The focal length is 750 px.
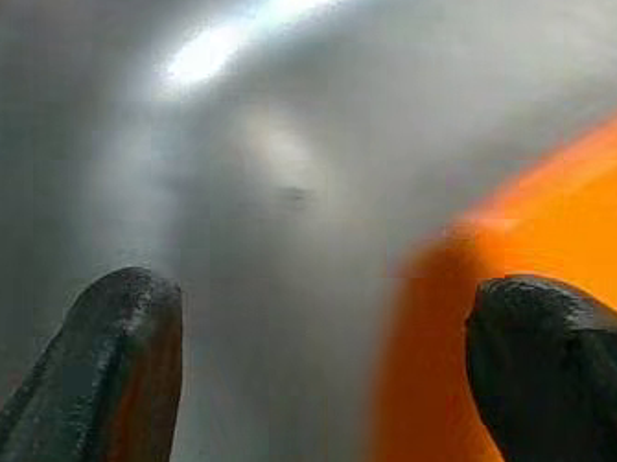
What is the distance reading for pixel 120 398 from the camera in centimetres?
6.8

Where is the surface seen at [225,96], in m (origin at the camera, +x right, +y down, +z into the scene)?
(-0.034, -0.055, 0.303)

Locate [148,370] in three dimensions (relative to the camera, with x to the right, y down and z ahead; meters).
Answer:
(-0.017, 0.015, 0.077)

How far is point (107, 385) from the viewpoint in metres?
0.069

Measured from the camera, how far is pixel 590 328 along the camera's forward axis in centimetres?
7.9

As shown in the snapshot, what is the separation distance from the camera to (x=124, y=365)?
0.072m

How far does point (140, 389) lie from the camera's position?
7.4 centimetres

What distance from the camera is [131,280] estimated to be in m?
0.090

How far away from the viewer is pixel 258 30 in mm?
299

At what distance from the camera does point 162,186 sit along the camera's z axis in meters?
0.294

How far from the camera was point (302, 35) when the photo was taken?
11.76 inches
